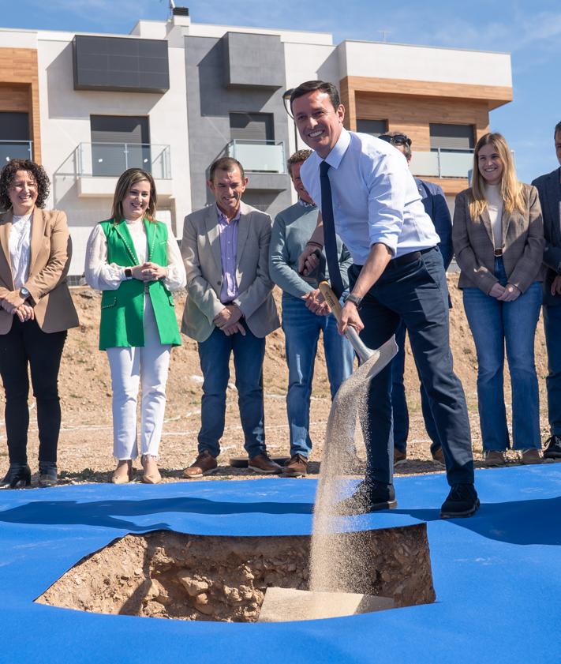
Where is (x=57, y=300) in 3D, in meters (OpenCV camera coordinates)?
(-1.54, -0.22, 5.32)

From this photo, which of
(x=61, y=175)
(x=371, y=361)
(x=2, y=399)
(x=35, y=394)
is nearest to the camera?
(x=371, y=361)

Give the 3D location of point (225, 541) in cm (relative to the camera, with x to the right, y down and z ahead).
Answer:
(-26, 99, 367)

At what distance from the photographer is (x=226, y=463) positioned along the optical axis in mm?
6238

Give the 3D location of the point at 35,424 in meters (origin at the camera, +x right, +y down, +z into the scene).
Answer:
(-3.44, 1.30, 10.85)

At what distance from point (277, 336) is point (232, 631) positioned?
13028mm

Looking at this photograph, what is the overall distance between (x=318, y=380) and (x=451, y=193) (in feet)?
36.6

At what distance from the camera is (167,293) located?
5.54 metres

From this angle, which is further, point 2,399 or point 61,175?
point 61,175

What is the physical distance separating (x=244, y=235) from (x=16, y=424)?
210cm

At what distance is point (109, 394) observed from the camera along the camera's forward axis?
1321 cm

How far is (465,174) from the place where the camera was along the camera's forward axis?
23.2 meters

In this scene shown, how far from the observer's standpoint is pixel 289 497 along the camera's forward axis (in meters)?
4.39

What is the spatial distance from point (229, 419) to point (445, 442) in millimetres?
7304

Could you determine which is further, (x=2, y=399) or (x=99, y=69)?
(x=99, y=69)

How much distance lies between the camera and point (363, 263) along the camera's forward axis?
12.8 feet

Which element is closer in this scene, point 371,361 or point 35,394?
point 371,361

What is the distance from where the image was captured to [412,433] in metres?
8.32

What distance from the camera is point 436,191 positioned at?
570 cm

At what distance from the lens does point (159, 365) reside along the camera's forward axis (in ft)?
17.6

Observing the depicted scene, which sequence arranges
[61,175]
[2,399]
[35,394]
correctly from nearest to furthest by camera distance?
1. [35,394]
2. [2,399]
3. [61,175]

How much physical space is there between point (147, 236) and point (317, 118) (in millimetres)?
2200

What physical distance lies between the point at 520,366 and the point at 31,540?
3.43 metres
